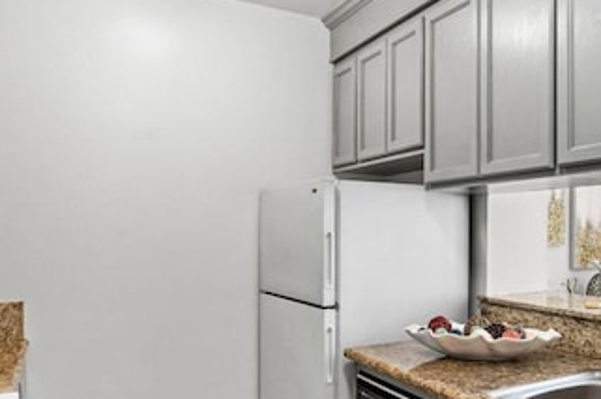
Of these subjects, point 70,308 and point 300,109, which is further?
point 300,109

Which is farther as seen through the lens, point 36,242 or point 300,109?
point 300,109

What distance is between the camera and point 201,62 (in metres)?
2.78

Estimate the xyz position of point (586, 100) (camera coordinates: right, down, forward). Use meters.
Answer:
(0.81, -0.28, 1.52)

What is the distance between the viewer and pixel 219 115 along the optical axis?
280 centimetres

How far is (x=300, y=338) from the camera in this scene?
2.27 m

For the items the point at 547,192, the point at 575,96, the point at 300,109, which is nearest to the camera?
the point at 575,96

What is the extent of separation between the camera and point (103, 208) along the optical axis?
8.47 feet

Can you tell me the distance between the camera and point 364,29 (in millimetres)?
2705

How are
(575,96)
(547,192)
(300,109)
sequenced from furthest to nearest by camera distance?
(300,109)
(547,192)
(575,96)

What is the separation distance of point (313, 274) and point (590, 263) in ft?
4.52

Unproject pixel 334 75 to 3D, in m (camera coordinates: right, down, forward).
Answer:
(0.19, -0.63, 3.02)

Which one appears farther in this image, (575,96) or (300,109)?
(300,109)

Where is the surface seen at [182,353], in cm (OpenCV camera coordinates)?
(-52, 70, 264)

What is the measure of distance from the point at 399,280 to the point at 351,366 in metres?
0.39

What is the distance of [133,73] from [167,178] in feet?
1.54

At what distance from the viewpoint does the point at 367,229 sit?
2.16m

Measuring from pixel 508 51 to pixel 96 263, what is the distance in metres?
1.86

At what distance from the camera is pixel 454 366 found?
1787 mm

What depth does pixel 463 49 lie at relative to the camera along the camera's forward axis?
2032 millimetres

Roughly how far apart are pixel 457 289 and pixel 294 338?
28.1 inches

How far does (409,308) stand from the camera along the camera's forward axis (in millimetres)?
2229

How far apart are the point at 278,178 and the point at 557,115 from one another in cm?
152
